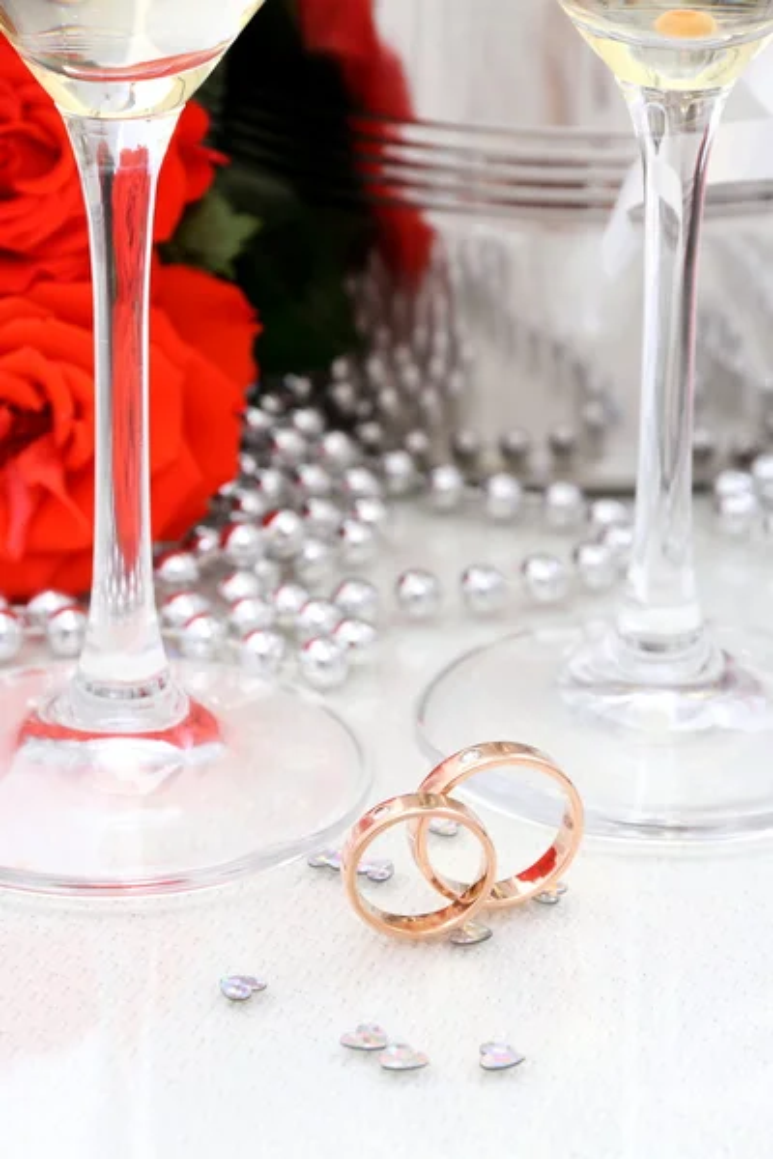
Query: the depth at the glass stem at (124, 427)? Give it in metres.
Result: 0.411 metres
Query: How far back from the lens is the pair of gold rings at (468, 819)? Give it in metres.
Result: 0.372 metres
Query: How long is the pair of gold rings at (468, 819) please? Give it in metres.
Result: 0.032 metres
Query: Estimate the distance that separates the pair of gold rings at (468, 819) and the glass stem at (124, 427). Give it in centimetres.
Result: 7.9 centimetres
